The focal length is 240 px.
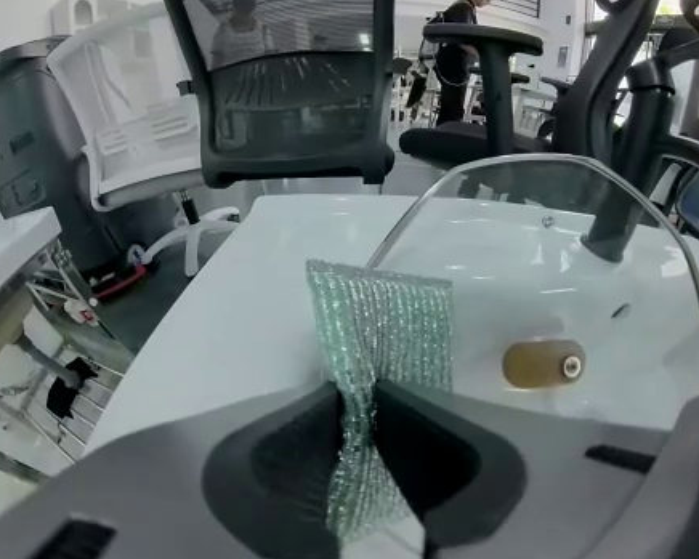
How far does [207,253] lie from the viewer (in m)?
0.933

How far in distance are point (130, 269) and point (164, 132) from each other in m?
0.602

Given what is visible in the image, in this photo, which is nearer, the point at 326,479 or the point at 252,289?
the point at 326,479

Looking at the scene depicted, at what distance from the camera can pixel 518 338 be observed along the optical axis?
161mm

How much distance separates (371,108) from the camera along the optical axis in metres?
0.444

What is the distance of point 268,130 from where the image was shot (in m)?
0.474

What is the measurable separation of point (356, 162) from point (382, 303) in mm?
455

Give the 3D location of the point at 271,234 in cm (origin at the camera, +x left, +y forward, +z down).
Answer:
(6.5, 19.3, -3.7)

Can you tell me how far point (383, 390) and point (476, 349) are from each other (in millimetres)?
108

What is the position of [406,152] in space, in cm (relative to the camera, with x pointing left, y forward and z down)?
(-15.2, 58.6, -33.9)

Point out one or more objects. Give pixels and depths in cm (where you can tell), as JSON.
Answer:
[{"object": "cloth", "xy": [383, 325], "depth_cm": 10.8}, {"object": "lid", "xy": [561, 250]}]

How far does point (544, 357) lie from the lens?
0.496ft

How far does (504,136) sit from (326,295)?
0.522 meters

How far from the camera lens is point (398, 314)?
0.360 ft

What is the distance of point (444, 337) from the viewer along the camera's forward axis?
0.367ft

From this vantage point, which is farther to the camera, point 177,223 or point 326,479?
point 177,223

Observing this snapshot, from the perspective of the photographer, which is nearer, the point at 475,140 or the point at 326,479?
the point at 326,479

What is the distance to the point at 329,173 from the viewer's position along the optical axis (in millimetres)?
509
